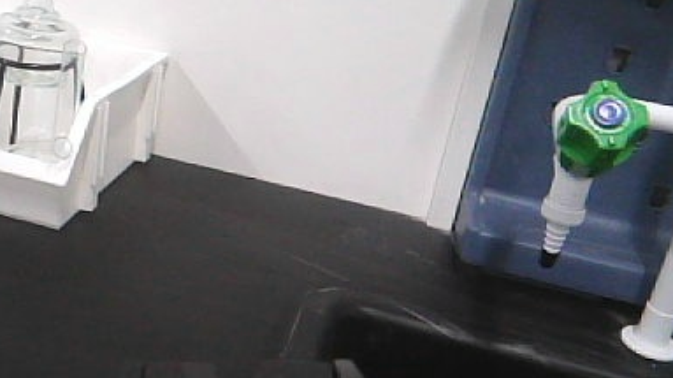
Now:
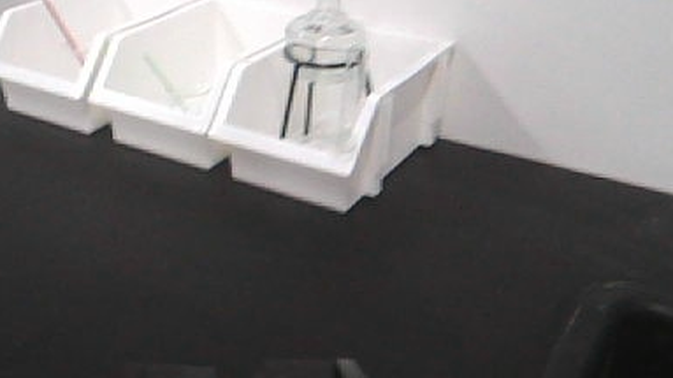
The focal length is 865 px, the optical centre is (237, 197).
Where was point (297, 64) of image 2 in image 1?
[4, 64]
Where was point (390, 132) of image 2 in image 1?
[106, 143]
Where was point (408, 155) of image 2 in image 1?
[124, 170]
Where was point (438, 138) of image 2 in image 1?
[153, 153]
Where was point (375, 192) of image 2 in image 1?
[91, 207]
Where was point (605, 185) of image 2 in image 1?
[311, 199]
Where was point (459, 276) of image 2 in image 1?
[182, 289]
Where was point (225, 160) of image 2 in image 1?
out of view
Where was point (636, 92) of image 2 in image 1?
[337, 109]
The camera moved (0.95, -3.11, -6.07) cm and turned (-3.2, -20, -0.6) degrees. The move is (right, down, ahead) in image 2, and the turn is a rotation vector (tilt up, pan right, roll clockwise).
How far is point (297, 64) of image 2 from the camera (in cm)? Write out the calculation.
Same point in image 1: (4, 64)
Lens distortion: small
Without the rotation = (4, 64) rotated by (3.2, 20, 0.6) degrees = (312, 18)
Parallax in y = 18 - 64 = -46 px
Pixels from centre = 18 - 197 = -179 px
Depth = (focal length * move down - pixels from centre * move ahead) / parallax = (865 * (-3.11) - (-179) * (-6.07)) / (-46) = (-2690.15 - 1086.53) / (-46) = -3776.68 / (-46) = 82.1 cm
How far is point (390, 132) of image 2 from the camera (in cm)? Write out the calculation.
Same point in image 1: (106, 143)
Lens distortion: small
Without the rotation = (106, 143) rotated by (3.2, 20, 0.6) degrees = (412, 93)
Parallax in y = 93 - 132 = -39 px
Pixels from centre = 93 - 197 = -104 px
Depth = (focal length * move down - pixels from centre * move ahead) / parallax = (865 * (-3.11) - (-104) * (-6.07)) / (-39) = (-2690.15 - 631.28) / (-39) = -3321.43 / (-39) = 85.2 cm
